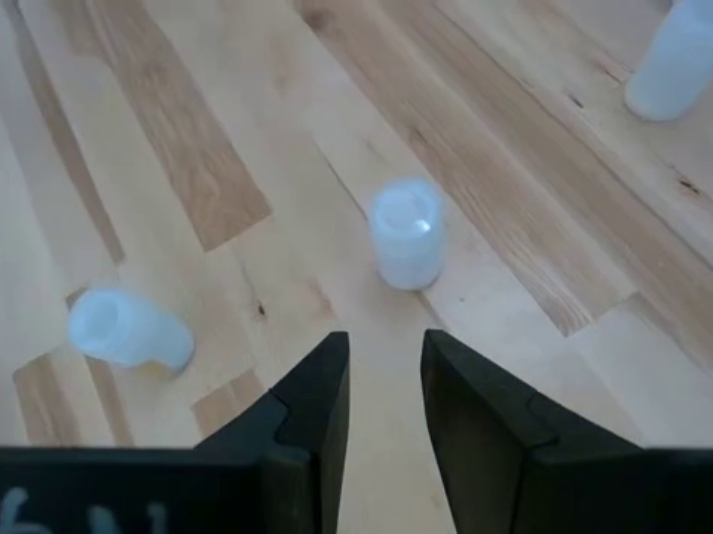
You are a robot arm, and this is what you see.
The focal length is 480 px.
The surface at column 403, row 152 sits 11.4 in from the camera.
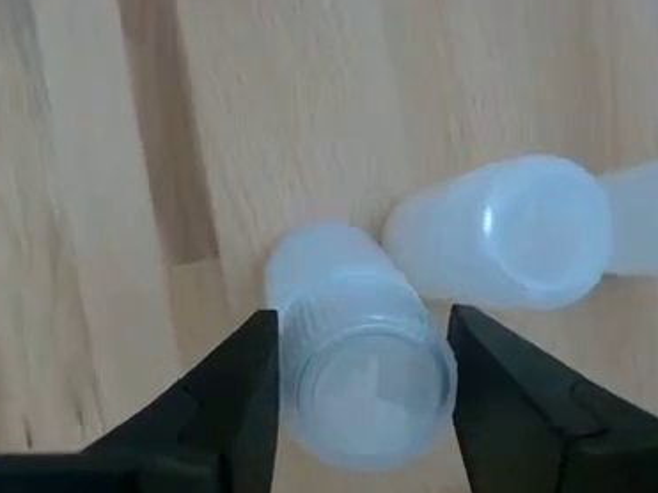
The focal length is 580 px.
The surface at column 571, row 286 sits 4.5 in from the camera.
